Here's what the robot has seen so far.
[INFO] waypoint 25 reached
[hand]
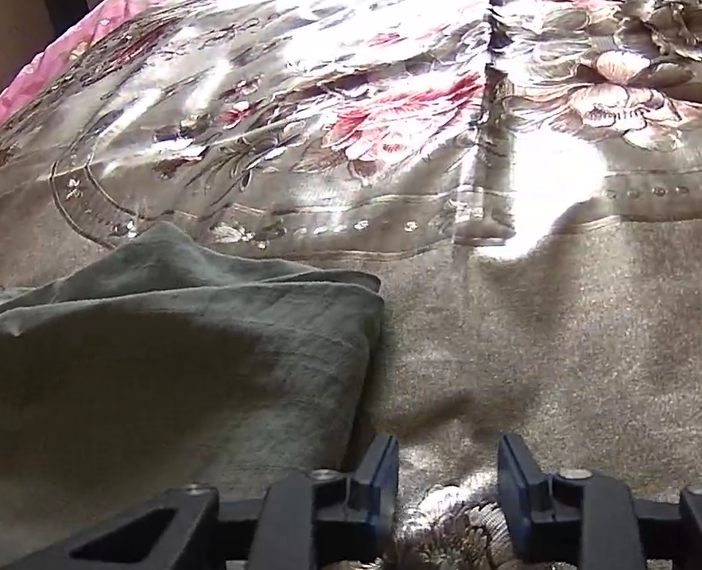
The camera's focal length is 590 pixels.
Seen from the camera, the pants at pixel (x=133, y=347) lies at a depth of 0.207m.
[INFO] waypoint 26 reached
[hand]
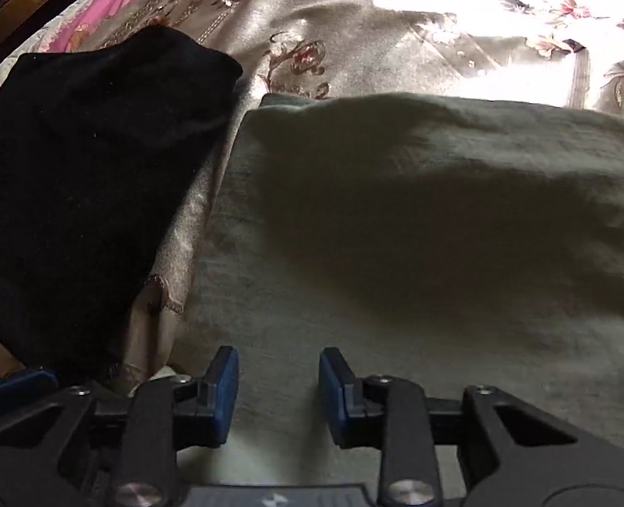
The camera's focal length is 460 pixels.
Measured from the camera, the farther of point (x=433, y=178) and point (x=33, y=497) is point (x=433, y=178).
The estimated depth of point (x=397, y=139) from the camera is 0.169m.
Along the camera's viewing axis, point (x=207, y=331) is 0.175m out.
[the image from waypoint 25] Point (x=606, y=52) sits 0.323m from the camera.
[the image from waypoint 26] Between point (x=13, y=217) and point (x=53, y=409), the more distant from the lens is point (x=13, y=217).
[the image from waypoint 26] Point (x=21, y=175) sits 0.279m from the camera.
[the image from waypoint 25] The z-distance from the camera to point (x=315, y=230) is 0.265m.
